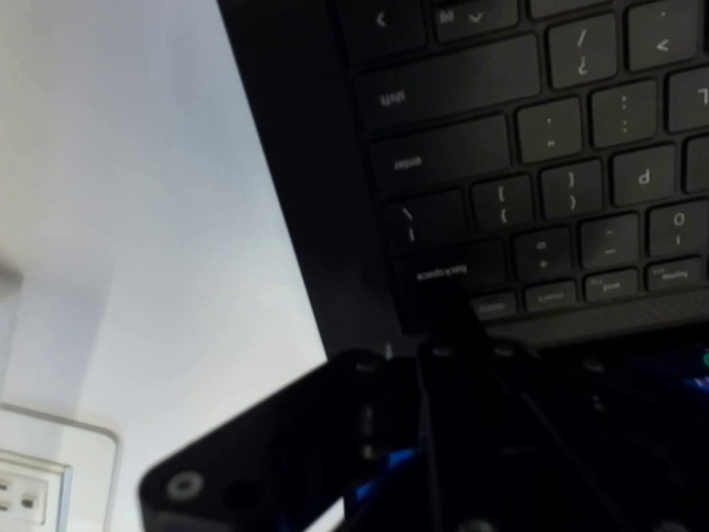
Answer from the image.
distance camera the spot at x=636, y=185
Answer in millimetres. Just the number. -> 149
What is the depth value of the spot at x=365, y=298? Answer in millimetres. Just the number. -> 160
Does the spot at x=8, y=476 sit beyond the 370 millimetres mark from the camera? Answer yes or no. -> No
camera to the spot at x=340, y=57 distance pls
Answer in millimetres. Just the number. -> 134
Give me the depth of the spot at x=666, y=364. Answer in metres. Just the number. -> 0.171
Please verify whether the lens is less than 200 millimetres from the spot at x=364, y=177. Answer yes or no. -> Yes
